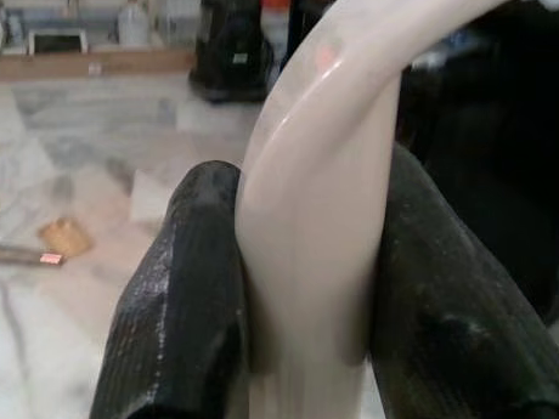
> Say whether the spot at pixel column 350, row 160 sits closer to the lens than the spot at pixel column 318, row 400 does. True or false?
true
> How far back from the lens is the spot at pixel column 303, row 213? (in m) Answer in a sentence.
The depth is 0.061 m.
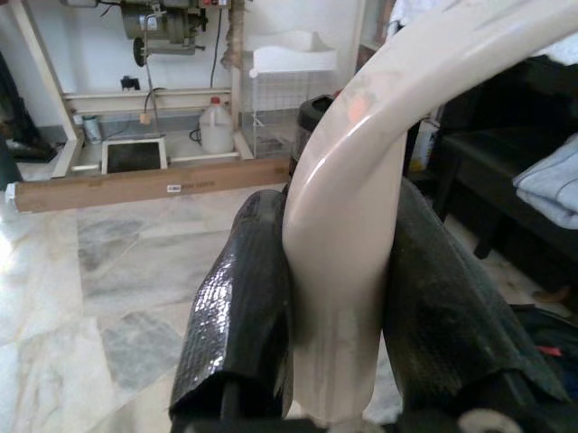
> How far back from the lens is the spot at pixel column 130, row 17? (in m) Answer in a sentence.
The depth is 1.369 m.
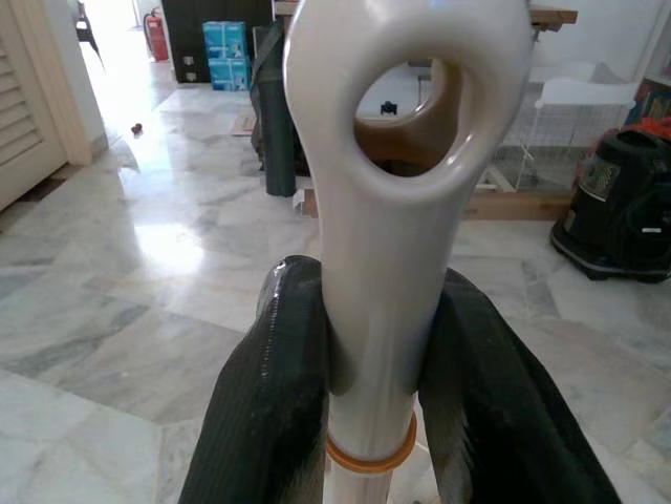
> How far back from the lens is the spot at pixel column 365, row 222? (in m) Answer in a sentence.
The depth is 0.060 m.
